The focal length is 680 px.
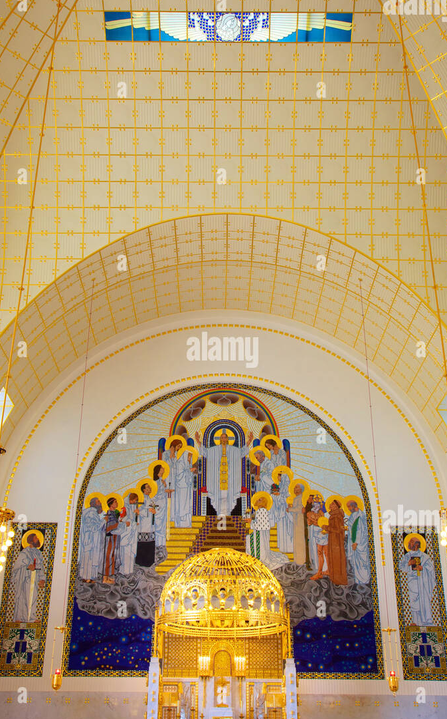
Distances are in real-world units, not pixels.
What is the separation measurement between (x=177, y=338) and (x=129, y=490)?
350cm

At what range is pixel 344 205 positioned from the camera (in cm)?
1161

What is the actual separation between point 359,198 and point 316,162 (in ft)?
3.10

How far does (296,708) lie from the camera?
1096cm

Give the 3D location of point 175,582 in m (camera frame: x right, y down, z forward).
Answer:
(-0.87, 4.01, 12.06)

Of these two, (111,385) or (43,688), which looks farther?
(111,385)

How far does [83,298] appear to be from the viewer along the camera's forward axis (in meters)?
13.1

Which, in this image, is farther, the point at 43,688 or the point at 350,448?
the point at 350,448

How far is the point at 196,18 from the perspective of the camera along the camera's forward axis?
10.6 meters

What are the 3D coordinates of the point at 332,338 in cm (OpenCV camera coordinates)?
(238, -46, 1485)

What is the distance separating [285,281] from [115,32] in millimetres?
5615

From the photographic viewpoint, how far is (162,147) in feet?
37.6

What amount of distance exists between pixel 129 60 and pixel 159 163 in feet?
5.32

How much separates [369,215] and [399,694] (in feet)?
27.5

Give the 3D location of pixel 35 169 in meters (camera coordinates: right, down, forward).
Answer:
(-3.10, -3.12, 11.29)

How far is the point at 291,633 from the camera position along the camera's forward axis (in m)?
12.4

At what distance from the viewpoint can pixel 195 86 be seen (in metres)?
11.1

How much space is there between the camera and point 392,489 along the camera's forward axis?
13484mm

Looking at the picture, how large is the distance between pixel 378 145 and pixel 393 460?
6.14 m

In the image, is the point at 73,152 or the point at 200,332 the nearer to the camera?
the point at 73,152

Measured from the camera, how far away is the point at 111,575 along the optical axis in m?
12.9
